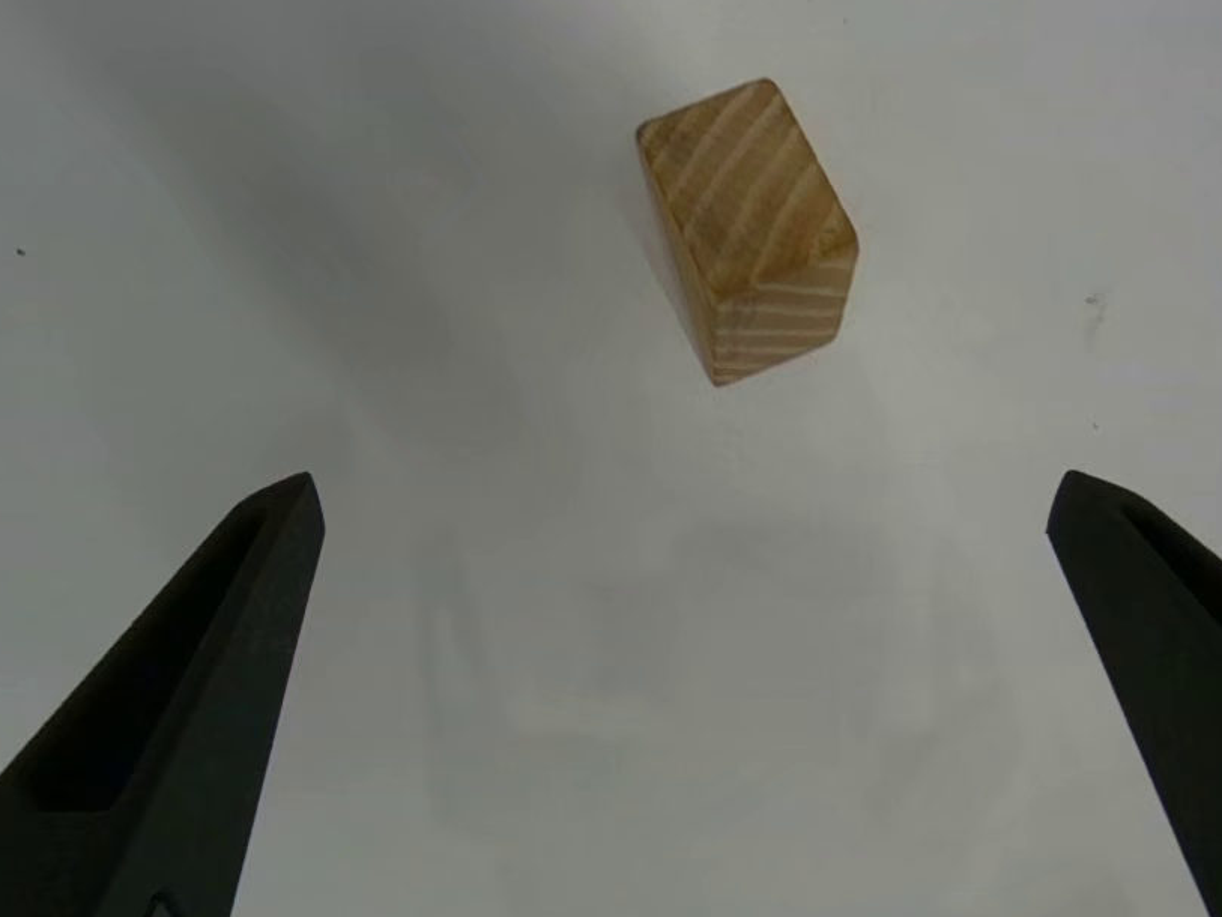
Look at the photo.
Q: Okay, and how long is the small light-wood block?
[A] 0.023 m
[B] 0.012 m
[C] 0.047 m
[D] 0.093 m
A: C
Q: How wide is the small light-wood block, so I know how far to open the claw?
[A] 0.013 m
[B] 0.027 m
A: B
